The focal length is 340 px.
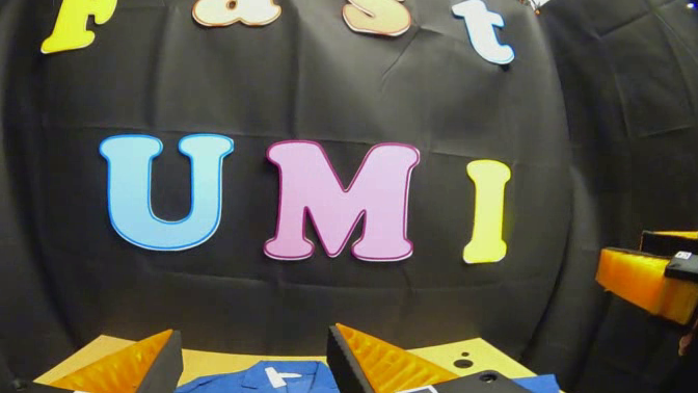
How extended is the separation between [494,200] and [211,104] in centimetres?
80.3

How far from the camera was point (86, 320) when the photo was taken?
2.221 feet

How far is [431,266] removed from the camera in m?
0.845

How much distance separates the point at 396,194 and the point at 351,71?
361 mm

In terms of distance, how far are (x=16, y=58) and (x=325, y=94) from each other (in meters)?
0.957

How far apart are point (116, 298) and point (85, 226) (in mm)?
245

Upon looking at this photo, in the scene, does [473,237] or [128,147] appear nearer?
[128,147]

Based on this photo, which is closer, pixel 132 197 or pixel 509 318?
pixel 132 197

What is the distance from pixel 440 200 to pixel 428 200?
0.122 feet

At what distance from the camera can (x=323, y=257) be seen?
795 mm

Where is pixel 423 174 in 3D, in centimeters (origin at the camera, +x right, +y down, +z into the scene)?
(19.1, -6.2, 83.0)

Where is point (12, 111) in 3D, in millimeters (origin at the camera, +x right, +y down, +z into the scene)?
(-930, -290, 551)

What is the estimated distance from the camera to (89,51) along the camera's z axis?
62.0 cm

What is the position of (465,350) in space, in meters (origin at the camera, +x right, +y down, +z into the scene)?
(0.384, 0.503, 0.857)

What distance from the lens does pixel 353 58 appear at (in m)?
0.786

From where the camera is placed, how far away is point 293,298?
788 millimetres

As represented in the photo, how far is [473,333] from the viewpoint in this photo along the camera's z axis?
898 mm

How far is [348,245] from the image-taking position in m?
0.807

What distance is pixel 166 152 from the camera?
69.7cm

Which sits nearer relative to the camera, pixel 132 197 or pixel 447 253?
pixel 132 197

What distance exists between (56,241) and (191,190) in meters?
0.444
